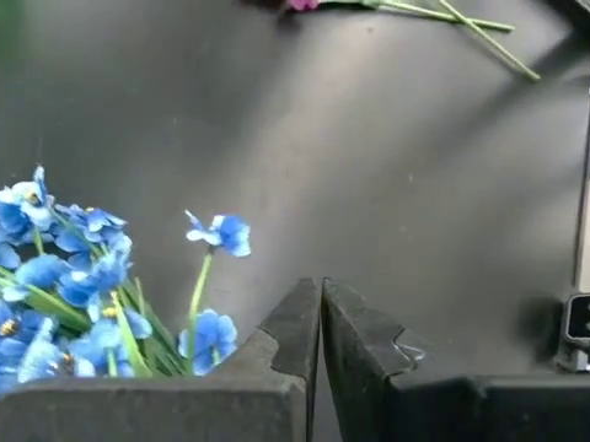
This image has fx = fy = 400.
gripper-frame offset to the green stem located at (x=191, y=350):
6 cm left, 9 cm down, 9 cm forward
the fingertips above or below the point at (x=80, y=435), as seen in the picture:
above
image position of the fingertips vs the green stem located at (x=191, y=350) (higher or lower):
higher
